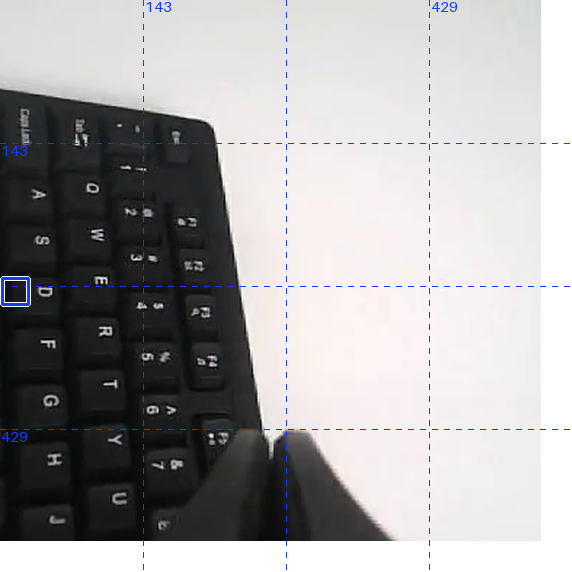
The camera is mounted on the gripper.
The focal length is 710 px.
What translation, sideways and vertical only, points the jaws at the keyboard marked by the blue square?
Getting the TCP in line with the keyboard marked by the blue square takes 78 millimeters to the left and 2 millimeters up.
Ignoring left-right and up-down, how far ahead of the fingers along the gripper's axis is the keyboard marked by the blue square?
The gripper's remaining advance to be level with the keyboard marked by the blue square is 117 millimeters.
